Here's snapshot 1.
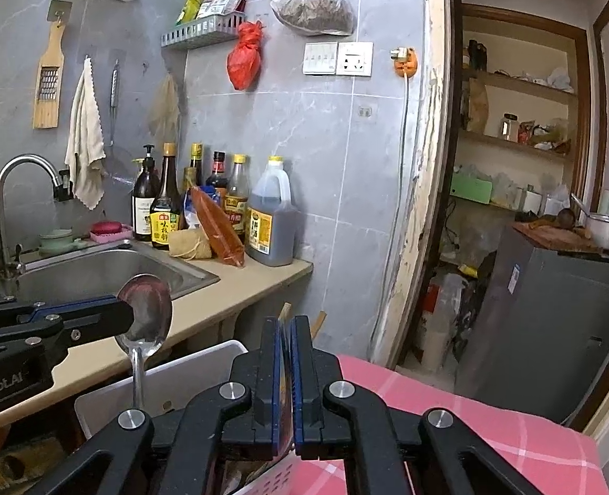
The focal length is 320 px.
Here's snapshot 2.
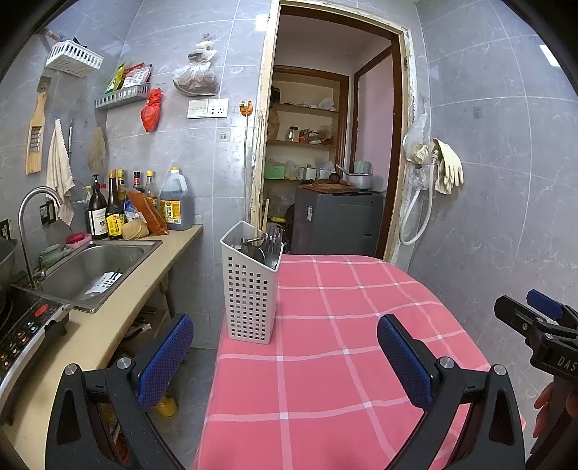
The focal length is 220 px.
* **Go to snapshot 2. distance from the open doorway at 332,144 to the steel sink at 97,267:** 220.2 cm
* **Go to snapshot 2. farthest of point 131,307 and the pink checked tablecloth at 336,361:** point 131,307
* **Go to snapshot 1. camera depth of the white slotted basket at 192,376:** 18.2 cm
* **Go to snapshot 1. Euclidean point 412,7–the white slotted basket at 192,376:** 78.1 cm
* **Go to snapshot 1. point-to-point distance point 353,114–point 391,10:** 27.5 cm
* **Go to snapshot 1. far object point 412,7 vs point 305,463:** point 412,7
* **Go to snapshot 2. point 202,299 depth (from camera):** 104.7 cm
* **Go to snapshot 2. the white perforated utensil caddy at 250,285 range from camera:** 29.9 cm
